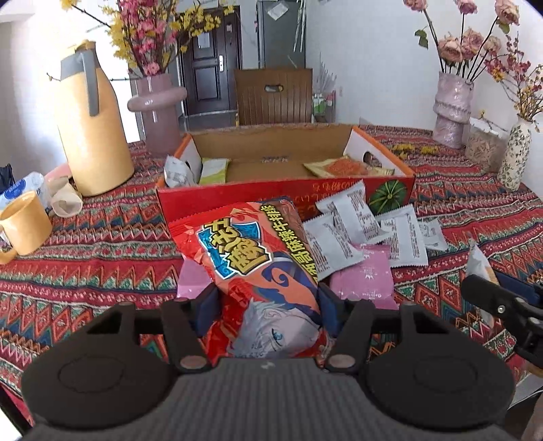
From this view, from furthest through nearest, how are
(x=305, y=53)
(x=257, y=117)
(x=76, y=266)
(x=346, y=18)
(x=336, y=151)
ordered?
(x=305, y=53) → (x=346, y=18) → (x=257, y=117) → (x=336, y=151) → (x=76, y=266)

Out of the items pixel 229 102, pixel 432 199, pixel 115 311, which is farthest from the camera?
pixel 229 102

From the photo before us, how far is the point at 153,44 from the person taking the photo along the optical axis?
0.351 metres

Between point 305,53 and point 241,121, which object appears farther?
point 305,53

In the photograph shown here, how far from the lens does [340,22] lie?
1446 mm

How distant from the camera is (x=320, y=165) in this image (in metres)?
0.448

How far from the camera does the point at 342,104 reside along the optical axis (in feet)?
5.910

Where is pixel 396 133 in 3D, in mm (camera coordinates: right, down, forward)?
(402, -291, 687)

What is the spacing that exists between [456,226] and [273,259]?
1.069ft

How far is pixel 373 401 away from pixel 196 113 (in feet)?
16.359

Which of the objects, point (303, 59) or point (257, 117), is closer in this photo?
point (257, 117)

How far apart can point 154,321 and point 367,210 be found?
0.240 m

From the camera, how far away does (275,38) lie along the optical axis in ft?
7.854

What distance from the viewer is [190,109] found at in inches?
167.58

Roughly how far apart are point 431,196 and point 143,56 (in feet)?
2.040

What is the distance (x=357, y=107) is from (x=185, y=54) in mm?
3765

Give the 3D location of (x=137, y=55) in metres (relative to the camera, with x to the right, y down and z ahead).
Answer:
(-0.274, -0.357, 0.388)

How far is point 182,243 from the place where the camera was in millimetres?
148

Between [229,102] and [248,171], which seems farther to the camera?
[229,102]

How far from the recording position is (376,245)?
25.5 cm

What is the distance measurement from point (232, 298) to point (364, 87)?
5.605 ft

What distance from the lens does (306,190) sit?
0.281 metres

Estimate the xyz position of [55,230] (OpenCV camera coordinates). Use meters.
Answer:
(-0.374, 0.008, 0.328)
